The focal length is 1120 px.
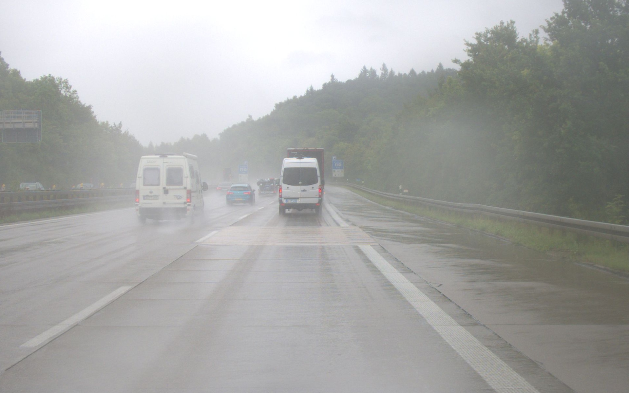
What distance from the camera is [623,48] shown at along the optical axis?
140 feet

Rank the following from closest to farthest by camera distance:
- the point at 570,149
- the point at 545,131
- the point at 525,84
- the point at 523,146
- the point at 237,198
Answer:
the point at 570,149 → the point at 525,84 → the point at 545,131 → the point at 523,146 → the point at 237,198

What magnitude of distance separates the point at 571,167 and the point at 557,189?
2854 mm

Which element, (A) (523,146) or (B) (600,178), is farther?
(A) (523,146)

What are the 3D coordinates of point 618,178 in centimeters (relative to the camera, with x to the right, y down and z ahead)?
(1175, -53, 4312)

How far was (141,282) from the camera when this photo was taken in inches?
647

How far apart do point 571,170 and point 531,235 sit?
1577cm

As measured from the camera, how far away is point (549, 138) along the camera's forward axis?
145 ft

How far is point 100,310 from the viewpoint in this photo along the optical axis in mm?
13015

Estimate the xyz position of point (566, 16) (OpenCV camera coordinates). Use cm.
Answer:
(975, -670, 4313)

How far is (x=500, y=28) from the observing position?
206ft

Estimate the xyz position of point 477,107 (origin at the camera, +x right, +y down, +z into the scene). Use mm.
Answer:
(8779, -4482, 59632)

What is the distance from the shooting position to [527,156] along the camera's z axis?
48.8 metres

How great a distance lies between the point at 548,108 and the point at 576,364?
34333 mm

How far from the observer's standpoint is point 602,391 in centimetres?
811

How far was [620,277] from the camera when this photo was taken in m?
19.1

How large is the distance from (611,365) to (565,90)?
115 ft

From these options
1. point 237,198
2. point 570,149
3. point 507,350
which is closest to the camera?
point 507,350

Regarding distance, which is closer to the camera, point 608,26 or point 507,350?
point 507,350

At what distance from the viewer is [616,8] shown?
1704 inches

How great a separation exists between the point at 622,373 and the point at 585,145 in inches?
1296

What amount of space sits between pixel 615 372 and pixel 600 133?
33081mm

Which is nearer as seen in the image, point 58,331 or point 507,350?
point 507,350
